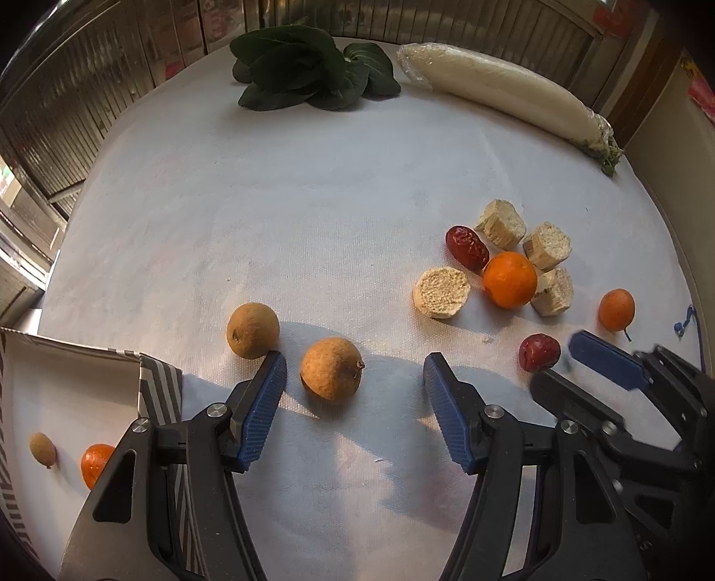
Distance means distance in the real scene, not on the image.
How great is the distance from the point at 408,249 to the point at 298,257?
0.203 feet

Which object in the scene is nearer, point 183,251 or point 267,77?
point 183,251

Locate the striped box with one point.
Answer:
[67, 371]

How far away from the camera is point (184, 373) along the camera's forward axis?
0.116 meters

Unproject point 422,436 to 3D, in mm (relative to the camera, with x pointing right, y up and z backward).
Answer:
(32, -68, -114)

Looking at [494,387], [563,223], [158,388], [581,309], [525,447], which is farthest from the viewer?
[563,223]

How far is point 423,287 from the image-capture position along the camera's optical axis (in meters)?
0.130

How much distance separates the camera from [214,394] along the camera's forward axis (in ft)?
0.375

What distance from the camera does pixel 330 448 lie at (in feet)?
0.360

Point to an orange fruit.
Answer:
(95, 461)

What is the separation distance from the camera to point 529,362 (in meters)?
0.121

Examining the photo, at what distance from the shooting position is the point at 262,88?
0.210 meters

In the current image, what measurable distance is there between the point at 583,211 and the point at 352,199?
0.752 feet

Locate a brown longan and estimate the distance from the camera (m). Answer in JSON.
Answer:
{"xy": [331, 368], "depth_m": 0.102}

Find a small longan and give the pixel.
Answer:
[43, 449]

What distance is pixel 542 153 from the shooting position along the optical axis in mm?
219

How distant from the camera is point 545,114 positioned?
0.714 feet

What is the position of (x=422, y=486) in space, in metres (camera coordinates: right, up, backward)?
(0.033, -0.092, -0.104)

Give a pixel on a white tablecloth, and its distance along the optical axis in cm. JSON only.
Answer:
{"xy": [277, 215], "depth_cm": 15.7}

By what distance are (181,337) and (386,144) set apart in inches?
7.63

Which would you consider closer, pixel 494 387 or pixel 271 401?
pixel 271 401

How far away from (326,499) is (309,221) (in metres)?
0.148
